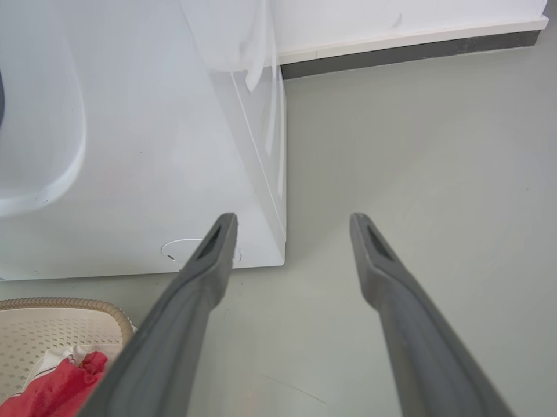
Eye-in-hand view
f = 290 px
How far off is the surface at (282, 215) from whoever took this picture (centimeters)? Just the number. 47.7
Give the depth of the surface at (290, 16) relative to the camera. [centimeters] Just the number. 69.1
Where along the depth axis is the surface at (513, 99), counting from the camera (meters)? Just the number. 0.610
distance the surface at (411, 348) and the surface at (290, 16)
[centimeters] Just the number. 80.7
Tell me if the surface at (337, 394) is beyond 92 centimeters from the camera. no
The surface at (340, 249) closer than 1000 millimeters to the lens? yes
